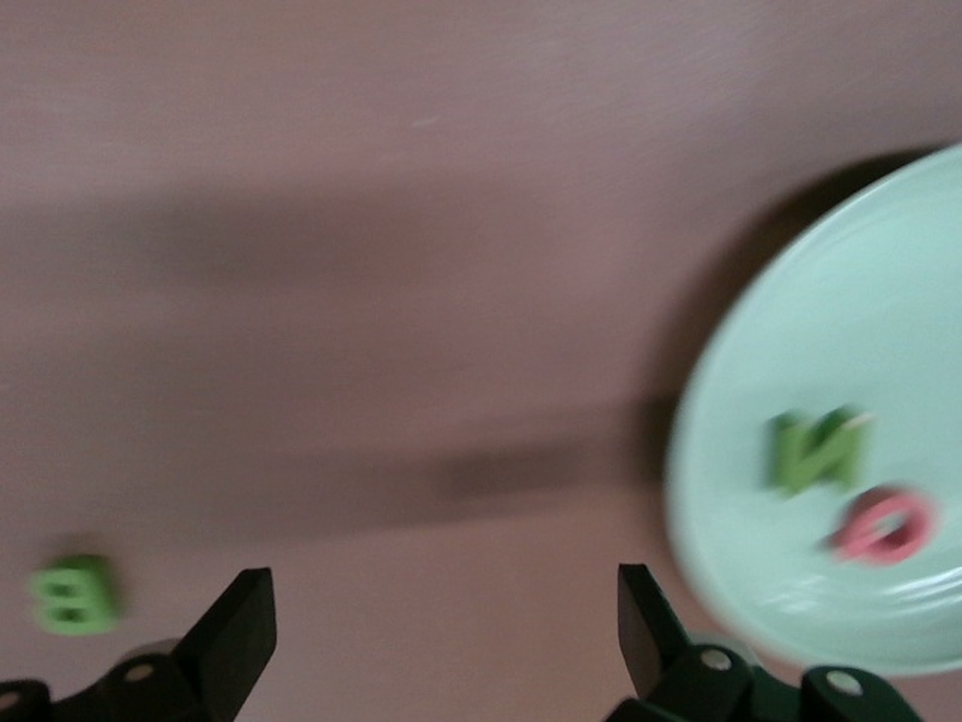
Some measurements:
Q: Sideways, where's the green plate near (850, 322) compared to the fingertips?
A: right by 14 cm
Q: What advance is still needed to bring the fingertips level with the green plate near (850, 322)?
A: 4 cm
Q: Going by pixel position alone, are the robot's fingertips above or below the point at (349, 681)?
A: above
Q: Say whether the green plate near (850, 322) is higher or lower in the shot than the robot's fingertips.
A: higher
